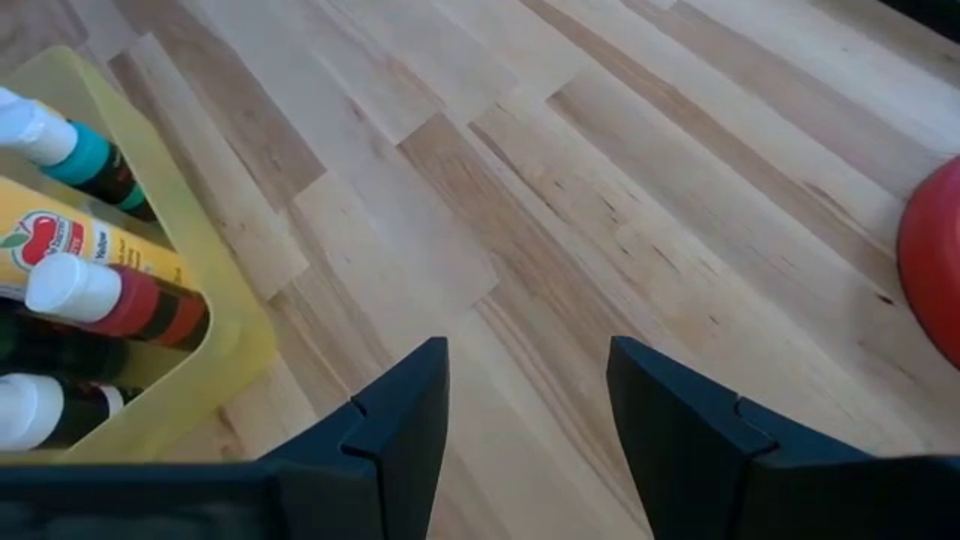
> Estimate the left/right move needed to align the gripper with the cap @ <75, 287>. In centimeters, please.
18.7 centimeters left to line up with the cap @ <75, 287>.
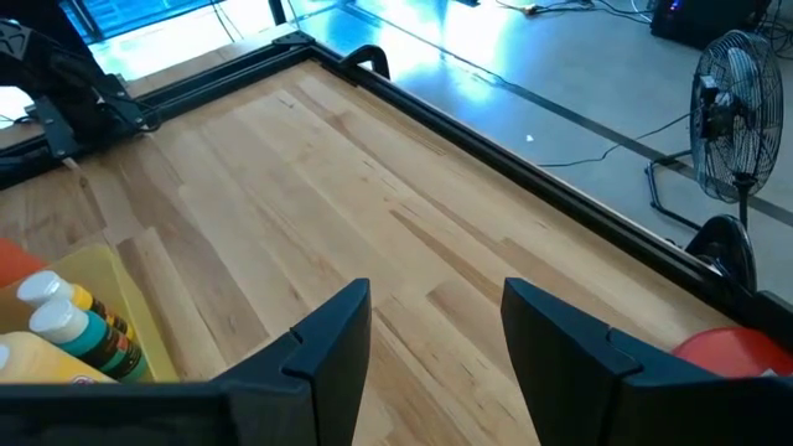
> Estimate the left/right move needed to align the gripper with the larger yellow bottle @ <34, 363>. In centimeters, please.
22.2 centimeters left to line up with the larger yellow bottle @ <34, 363>.
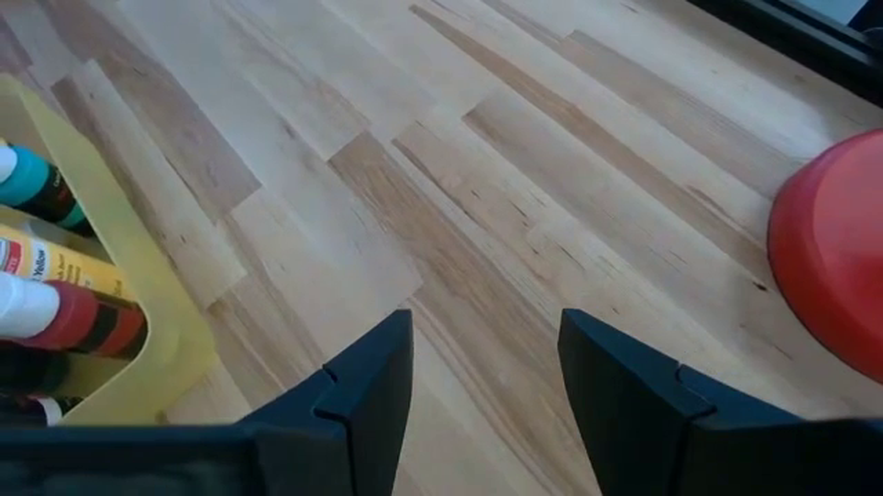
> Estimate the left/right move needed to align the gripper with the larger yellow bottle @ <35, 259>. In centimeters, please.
22.3 centimeters left to line up with the larger yellow bottle @ <35, 259>.
